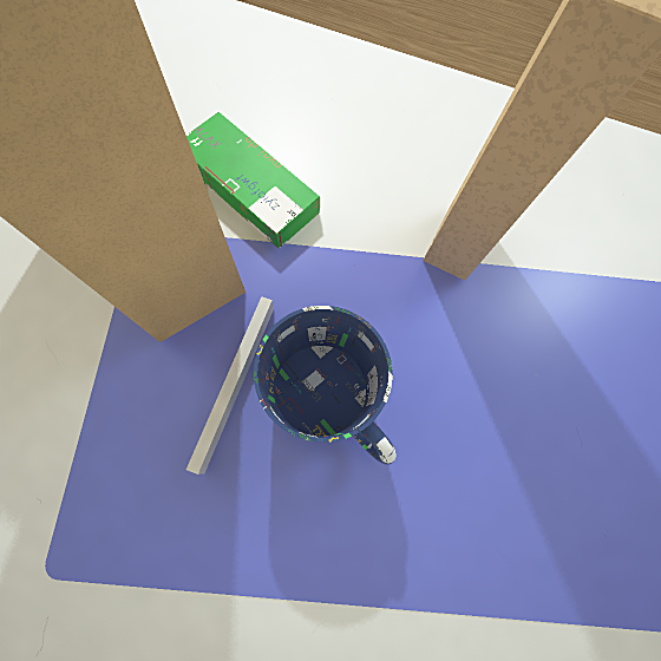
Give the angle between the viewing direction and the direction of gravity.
approximately 18 deg
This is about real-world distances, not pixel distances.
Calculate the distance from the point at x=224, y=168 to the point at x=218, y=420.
approximately 8.0in
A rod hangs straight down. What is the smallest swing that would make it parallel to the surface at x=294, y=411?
approximately 90 deg
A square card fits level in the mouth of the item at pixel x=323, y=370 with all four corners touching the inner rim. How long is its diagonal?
approximately 3.0in
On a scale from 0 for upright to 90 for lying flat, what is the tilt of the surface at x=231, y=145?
approximately 90 deg
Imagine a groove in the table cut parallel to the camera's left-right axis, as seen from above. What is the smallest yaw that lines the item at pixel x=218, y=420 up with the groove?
approximately 71 deg
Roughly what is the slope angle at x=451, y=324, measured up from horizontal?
approximately 0 deg
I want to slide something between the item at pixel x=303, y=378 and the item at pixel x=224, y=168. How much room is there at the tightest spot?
approximately 3.4in
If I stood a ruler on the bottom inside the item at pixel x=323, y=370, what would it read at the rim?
approximately 2.6in
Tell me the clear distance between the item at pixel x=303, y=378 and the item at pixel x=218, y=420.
approximately 0.8in
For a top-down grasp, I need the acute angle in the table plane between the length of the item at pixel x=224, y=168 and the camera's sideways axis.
approximately 43 deg
